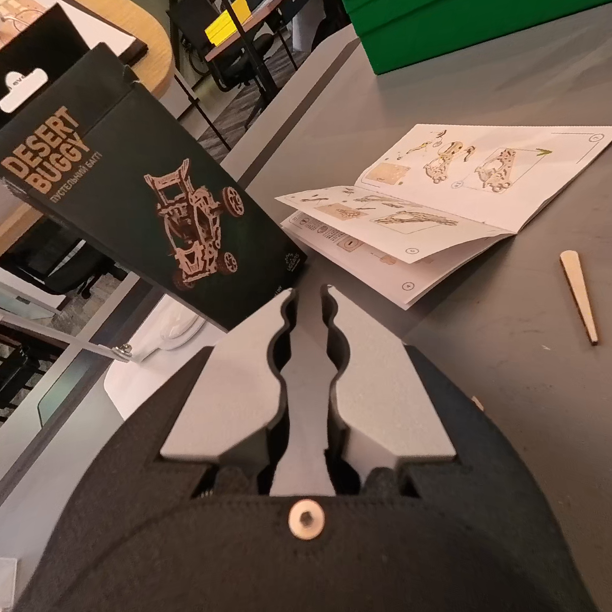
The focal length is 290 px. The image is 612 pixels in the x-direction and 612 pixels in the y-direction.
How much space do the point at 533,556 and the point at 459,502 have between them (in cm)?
1.2

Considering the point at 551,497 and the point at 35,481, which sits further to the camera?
the point at 35,481

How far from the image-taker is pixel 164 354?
29.8 cm

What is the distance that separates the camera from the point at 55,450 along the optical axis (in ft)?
1.024

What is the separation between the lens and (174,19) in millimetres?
2624

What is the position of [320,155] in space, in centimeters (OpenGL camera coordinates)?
(1.8, 19.1, -38.0)

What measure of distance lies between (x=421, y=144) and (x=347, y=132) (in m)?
0.132

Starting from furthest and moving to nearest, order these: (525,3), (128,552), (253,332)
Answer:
1. (525,3)
2. (253,332)
3. (128,552)

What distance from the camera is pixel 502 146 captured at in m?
0.218

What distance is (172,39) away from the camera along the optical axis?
17.110ft

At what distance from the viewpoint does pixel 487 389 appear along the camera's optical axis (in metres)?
0.136

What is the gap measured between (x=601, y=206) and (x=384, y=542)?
208 mm

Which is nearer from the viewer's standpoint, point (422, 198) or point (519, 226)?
point (519, 226)

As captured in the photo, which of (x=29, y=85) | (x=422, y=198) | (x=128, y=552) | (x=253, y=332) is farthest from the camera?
(x=422, y=198)

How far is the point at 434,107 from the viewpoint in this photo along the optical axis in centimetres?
30.1

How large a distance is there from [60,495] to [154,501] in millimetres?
320

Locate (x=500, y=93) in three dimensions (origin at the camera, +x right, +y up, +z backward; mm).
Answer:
(168, 183, -258)

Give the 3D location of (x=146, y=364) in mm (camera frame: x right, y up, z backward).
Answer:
(-170, -63, -305)

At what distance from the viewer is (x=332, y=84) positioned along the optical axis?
508 millimetres

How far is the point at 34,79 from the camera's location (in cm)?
16.6

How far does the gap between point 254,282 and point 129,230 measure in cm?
8.8

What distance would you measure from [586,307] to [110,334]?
0.498 meters

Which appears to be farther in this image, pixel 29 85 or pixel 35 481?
pixel 35 481
